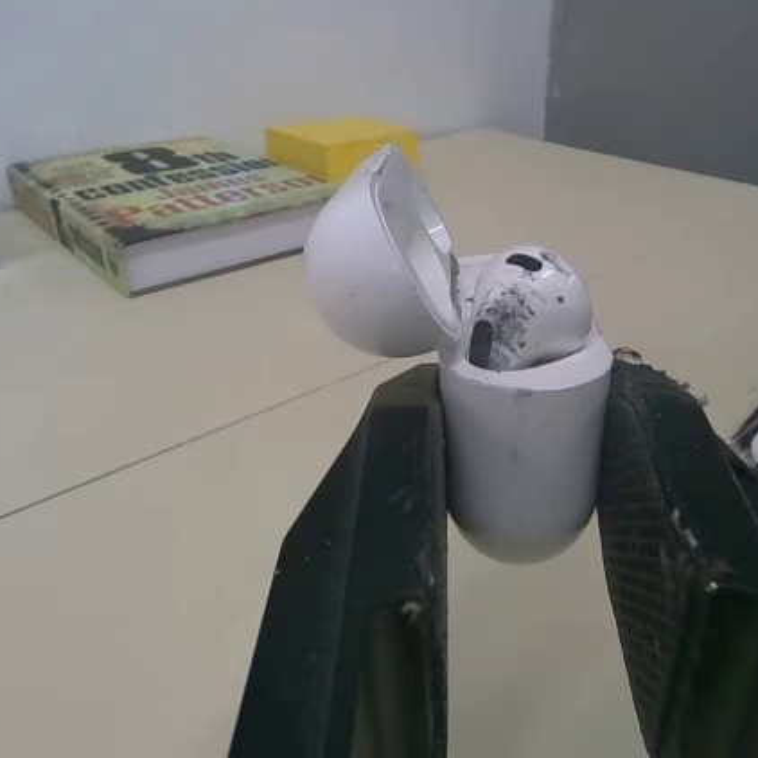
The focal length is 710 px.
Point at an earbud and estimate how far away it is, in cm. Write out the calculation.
Location: (528, 300)
Edge pixels: (529, 246), (529, 367)
Apparent size = 367 − 246 = 121 px
True size ≈ 1.4 cm
Depth = focal length × true size / apparent size = 710 × 1.4 / 121 = 8.2 cm
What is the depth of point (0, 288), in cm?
41.7
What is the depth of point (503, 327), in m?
0.076
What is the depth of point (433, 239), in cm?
8.0
